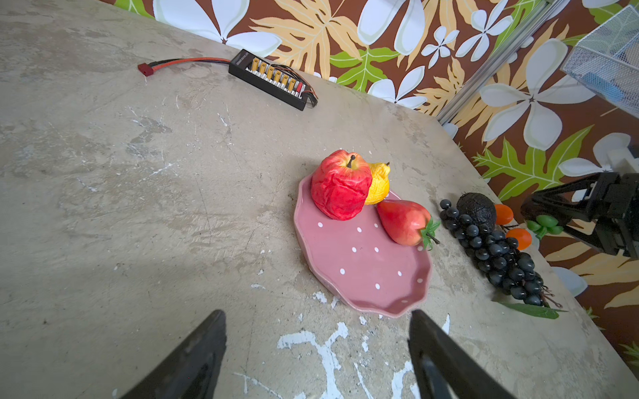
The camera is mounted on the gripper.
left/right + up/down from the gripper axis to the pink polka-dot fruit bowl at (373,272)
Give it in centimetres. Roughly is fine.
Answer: right: 7 cm, then down: 11 cm
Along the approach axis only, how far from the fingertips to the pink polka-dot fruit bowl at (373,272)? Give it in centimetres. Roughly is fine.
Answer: 14 cm
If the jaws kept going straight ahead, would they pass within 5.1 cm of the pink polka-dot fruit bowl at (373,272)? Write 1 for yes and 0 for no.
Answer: 0
